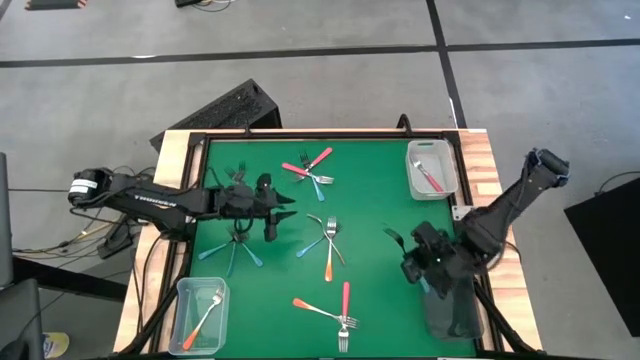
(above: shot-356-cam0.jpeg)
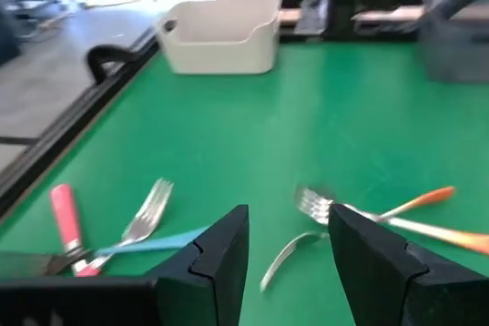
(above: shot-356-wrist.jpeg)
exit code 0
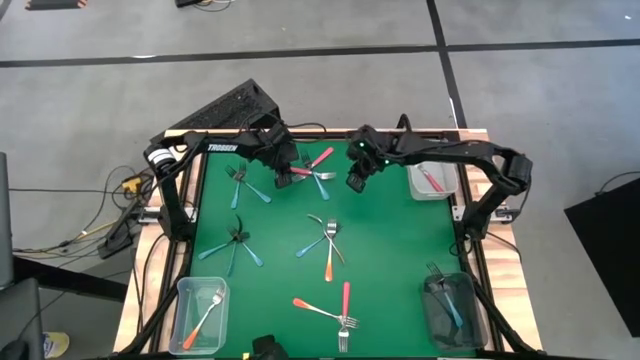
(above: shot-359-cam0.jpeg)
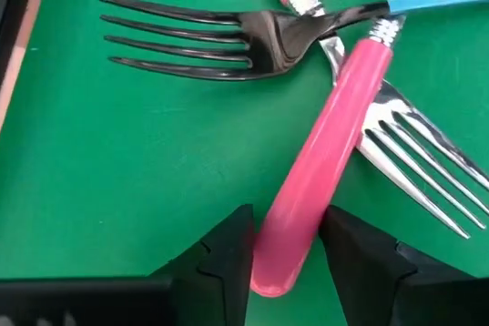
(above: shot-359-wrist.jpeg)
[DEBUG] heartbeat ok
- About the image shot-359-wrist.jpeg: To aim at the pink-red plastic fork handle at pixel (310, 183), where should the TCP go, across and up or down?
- 0.00 m to the right, 0.02 m up
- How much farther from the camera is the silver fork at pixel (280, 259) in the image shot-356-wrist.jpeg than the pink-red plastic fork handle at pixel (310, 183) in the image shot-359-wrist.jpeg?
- 0.17 m
